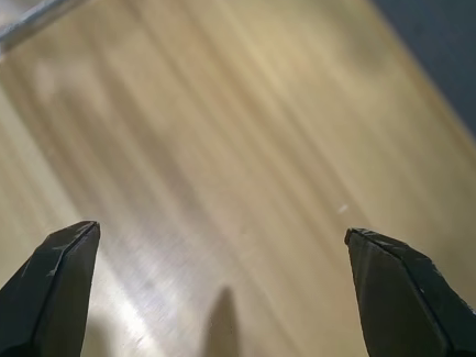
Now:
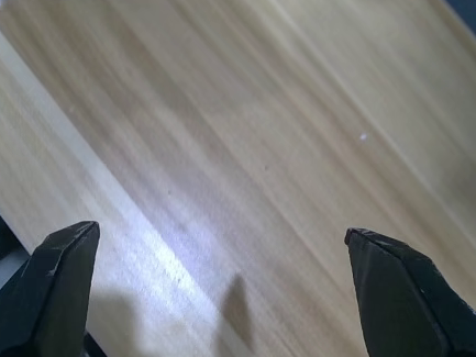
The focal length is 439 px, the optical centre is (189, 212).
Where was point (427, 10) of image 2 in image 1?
[413, 90]
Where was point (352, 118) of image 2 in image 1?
[333, 188]
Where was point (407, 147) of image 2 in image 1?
[385, 223]
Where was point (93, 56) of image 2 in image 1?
[80, 101]
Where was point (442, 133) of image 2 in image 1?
[421, 212]
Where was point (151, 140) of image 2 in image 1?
[128, 190]
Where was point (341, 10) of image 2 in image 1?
[330, 82]
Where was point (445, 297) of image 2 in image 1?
on the gripper
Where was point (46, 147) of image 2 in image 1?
[19, 188]
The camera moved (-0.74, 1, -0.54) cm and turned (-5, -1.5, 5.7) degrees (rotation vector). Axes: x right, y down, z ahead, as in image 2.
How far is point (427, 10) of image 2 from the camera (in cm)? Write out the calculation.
Match in image 1: (413, 90)
Lens distortion: small
Corrected for the turn = (413, 90) rotated by (5, 1.5, -5.7) degrees = (419, 22)
Parallax in y = 22 - 10 = 12 px
Pixels from centre = 22 - 212 = -190 px
Depth = (focal length * move down - pixels from centre * move ahead) / parallax = (439 * 1 - (-190) * (-0.54)) / 12 = (439 - 102.6) / 12 = 336.4 / 12 = 28.0 cm
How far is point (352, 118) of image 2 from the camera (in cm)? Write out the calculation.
Match in image 1: (333, 188)
Lens distortion: small
Corrected for the turn = (333, 188) rotated by (5, 1.5, -5.7) degrees = (342, 134)
Parallax in y = 134 - 118 = 16 px
Pixels from centre = 134 - 212 = -78 px
Depth = (focal length * move down - pixels from centre * move ahead) / parallax = (439 * 1 - (-78) * (-0.54)) / 16 = (439 - 42.12) / 16 = 396.88 / 16 = 24.8 cm
